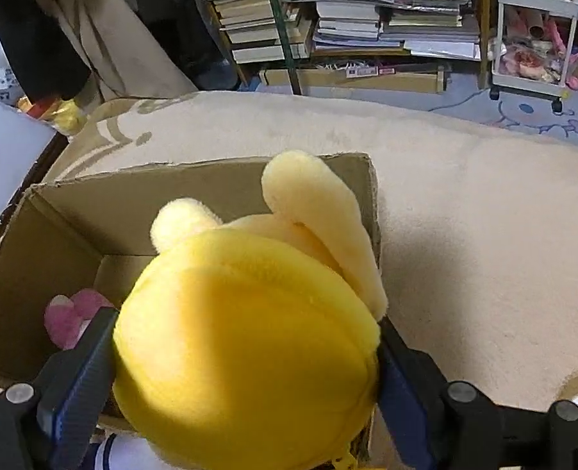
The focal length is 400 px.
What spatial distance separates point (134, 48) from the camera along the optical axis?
89.2 centimetres

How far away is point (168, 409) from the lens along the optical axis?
87 mm

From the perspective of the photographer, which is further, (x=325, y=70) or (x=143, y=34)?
(x=325, y=70)

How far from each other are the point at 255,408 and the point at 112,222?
0.232 m

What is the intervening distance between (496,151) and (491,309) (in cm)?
14.4

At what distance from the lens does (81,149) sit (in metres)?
0.474

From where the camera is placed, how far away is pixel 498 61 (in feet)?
2.605

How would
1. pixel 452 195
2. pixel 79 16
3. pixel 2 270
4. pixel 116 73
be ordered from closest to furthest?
pixel 2 270
pixel 452 195
pixel 79 16
pixel 116 73

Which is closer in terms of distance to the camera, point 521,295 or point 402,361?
point 402,361

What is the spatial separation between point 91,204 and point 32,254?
0.204ft

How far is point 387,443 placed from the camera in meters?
0.220

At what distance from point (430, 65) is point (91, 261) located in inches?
36.03

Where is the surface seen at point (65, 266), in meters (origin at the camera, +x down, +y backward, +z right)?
(0.028, -0.284, -0.181)

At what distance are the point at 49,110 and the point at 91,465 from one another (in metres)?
1.025

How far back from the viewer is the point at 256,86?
1083 mm

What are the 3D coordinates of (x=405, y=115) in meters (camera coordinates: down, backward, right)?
(-0.113, -0.359, 0.115)

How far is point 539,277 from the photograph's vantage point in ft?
0.807

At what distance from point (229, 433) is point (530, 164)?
0.323 m

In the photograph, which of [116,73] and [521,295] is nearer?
[521,295]

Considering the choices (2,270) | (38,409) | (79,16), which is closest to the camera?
(38,409)

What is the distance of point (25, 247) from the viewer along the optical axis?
243 mm

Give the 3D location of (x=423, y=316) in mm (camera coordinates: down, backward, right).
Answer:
(56, -257, 93)

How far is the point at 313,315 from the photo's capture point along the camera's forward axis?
3.37 inches
